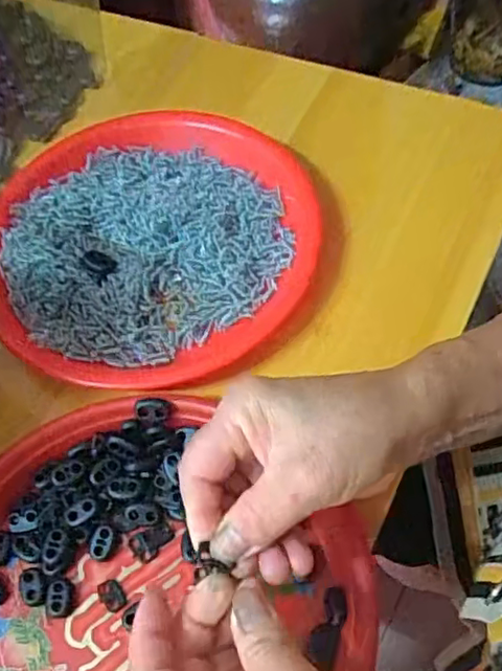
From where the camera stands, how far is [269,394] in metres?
0.270

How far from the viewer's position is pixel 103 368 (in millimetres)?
403

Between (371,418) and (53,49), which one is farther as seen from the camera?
(53,49)

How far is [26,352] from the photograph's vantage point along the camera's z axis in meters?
0.404

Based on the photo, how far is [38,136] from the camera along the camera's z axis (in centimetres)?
54.6

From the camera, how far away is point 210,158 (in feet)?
1.664

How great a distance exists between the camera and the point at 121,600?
0.332m

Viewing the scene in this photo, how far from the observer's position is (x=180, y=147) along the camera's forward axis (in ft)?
1.689

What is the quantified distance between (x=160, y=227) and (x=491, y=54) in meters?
1.003

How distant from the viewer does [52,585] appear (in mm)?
335

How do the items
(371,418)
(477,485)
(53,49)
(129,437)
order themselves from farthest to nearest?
(53,49) > (477,485) > (129,437) > (371,418)

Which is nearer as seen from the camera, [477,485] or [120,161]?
[477,485]

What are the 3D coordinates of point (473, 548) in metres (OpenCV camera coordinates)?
(0.151, 0.147, 0.420)

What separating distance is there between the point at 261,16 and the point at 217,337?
0.775 metres

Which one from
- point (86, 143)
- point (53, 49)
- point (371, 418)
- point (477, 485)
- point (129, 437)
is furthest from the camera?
point (53, 49)

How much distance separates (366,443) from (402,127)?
14.15 inches

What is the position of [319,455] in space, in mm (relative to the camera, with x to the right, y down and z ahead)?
(27, 49, 249)

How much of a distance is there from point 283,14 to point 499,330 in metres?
0.861

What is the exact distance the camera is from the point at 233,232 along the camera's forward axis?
0.457 meters

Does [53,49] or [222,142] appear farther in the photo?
[53,49]

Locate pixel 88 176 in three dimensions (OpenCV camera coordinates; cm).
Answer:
(-12.0, -11.1, 49.8)

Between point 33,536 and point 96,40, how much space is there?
421 mm

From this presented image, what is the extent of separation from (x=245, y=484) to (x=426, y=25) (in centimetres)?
120.2
